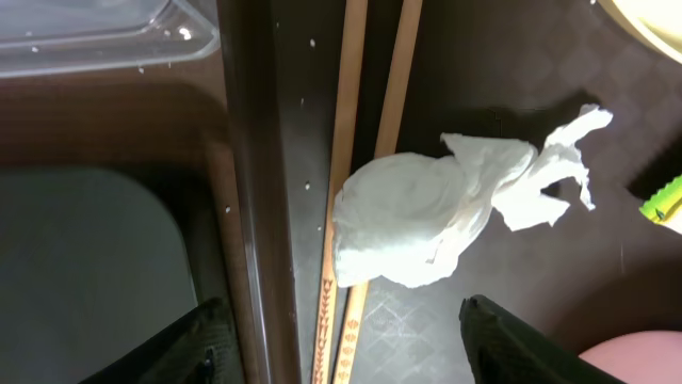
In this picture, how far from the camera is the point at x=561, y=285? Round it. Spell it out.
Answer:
fifteen centimetres
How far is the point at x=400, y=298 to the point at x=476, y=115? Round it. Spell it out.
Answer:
eight centimetres
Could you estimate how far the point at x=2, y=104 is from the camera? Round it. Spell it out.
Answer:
thirteen centimetres
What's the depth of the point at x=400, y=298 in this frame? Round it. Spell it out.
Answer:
fifteen centimetres
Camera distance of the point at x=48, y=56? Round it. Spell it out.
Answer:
twelve centimetres
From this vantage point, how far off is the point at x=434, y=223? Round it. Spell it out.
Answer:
eleven centimetres
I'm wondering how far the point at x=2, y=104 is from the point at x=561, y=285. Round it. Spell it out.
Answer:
twenty-three centimetres
